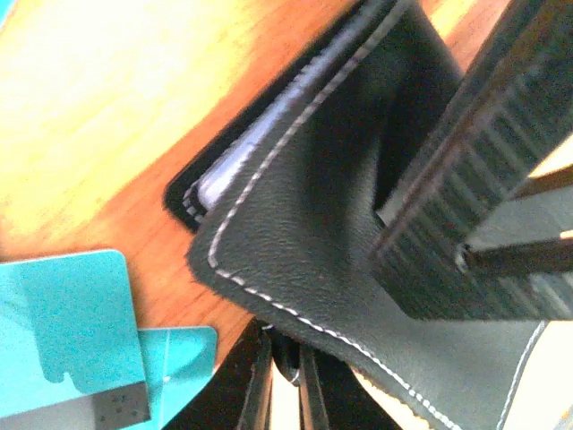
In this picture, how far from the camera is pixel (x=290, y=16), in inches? ~3.2 in
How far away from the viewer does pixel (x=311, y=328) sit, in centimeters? ~7.1 cm
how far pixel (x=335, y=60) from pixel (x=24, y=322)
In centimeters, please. ~8.6 cm
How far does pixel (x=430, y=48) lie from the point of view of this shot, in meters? ~0.082 m
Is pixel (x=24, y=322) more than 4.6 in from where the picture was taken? nope
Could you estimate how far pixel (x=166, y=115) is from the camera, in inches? ~3.0 in
